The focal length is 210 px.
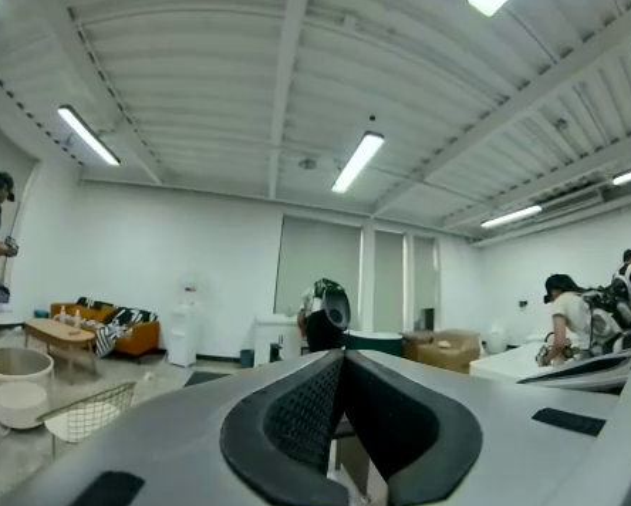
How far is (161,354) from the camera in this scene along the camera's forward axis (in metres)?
2.745

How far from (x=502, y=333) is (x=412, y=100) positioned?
4576 mm

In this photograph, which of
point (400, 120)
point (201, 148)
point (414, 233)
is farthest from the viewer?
point (414, 233)

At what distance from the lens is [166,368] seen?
2353mm

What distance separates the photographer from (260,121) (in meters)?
1.992

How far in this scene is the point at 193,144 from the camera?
2.377 m

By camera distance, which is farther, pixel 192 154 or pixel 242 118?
pixel 192 154

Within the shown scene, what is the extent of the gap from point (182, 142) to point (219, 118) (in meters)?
0.783

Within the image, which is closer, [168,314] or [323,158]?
[323,158]

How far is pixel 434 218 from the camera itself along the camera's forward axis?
401.9 centimetres

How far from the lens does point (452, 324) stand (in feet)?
12.948

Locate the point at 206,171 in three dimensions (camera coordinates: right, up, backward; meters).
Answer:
(-1.684, 1.236, -3.019)

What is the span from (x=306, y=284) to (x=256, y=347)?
1311 millimetres

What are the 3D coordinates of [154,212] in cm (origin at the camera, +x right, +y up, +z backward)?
(-270.1, 65.1, -314.4)

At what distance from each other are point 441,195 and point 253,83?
309.9 centimetres

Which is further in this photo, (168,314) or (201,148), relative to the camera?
(168,314)

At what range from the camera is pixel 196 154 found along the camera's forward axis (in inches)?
101.86

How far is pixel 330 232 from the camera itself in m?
3.896

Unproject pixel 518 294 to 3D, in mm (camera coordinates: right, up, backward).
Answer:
(4216, -931, -3351)

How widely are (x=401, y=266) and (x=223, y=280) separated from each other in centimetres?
326.2

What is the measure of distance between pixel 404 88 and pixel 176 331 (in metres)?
3.790

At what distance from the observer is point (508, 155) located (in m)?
1.850

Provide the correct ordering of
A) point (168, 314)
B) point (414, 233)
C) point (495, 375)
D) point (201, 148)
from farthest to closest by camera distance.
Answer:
point (414, 233) > point (168, 314) > point (201, 148) > point (495, 375)
